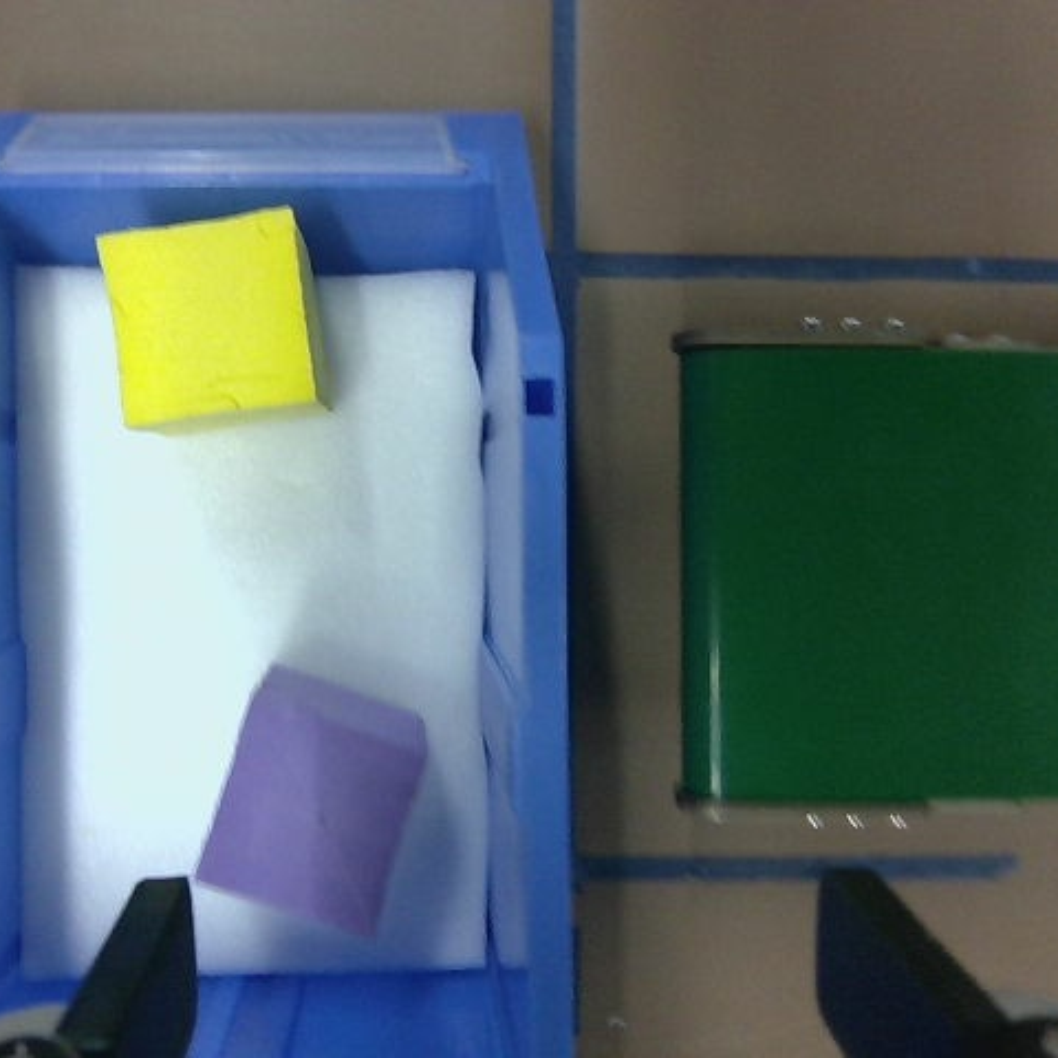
[INFO] true width of the yellow block at (x=210, y=316): 63 millimetres.
[INFO] the purple block at (x=314, y=801) width: 59 millimetres.
[INFO] depth to the purple block at (x=314, y=801): 328 millimetres.
